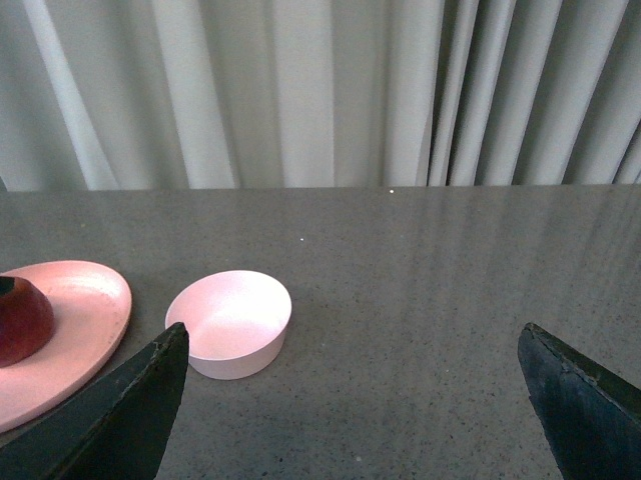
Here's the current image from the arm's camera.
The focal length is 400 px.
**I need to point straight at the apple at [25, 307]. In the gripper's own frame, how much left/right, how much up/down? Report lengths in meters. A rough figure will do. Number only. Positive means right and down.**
[-0.30, 0.18]

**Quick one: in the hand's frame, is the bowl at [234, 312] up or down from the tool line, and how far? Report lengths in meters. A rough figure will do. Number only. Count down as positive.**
0.22

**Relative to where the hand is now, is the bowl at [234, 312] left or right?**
left

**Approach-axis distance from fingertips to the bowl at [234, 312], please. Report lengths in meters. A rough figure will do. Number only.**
0.27

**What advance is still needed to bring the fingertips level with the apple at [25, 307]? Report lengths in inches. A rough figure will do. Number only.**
9

